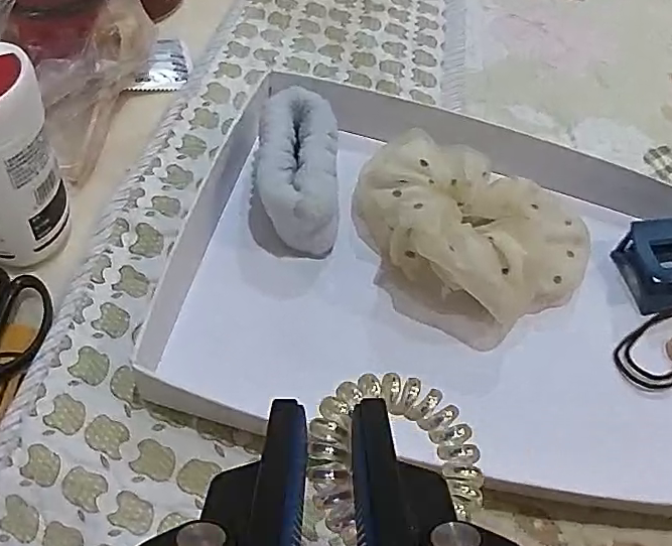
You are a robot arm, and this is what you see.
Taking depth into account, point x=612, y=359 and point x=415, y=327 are 11.2 centimeters apart.
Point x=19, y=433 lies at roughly 23.9 centimeters from the camera.
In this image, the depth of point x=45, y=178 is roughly 26.6 centimeters.
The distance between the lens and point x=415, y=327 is 30.3 centimeters.
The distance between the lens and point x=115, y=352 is 27.0 centimeters.
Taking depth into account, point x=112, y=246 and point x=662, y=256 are 31.7 centimeters apart.
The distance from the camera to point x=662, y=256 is 34.3 centimeters.
